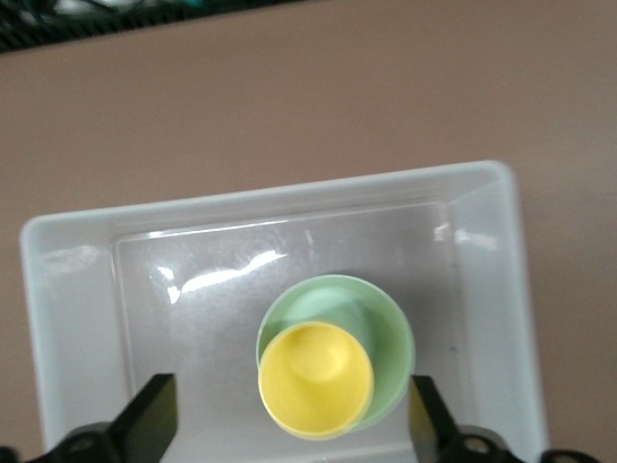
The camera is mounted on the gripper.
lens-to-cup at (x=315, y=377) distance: 0.332 m
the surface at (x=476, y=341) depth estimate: 0.364 m
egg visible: No
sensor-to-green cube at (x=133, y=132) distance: No green cube in this image
